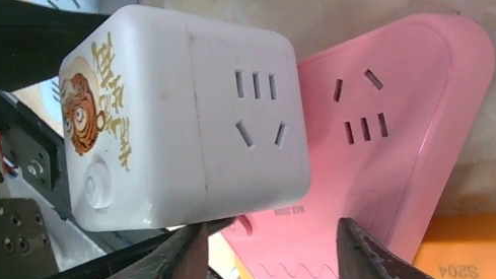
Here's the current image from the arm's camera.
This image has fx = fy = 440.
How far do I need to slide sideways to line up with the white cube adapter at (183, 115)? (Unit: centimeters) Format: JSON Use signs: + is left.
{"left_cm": 2.2}
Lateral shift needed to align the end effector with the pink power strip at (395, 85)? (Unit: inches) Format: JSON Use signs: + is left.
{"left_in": -1.4}
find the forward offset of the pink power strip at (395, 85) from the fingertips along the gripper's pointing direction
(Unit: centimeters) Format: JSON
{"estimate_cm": 1.9}
